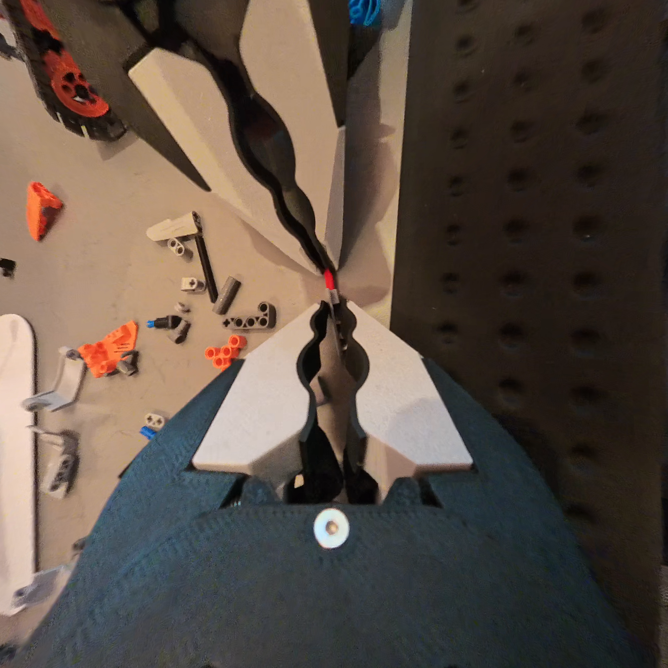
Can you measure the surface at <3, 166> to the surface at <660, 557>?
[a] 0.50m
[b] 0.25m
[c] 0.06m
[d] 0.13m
a
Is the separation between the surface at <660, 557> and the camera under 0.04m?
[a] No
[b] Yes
a
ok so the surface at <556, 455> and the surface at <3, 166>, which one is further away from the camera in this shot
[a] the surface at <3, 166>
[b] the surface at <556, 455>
a
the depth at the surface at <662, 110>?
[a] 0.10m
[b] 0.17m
a
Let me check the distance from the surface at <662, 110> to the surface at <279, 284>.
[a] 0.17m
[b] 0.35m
a
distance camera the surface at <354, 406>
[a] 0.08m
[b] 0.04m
a
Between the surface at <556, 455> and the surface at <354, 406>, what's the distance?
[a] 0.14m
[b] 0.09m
b
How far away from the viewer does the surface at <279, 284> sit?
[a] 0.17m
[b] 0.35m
a
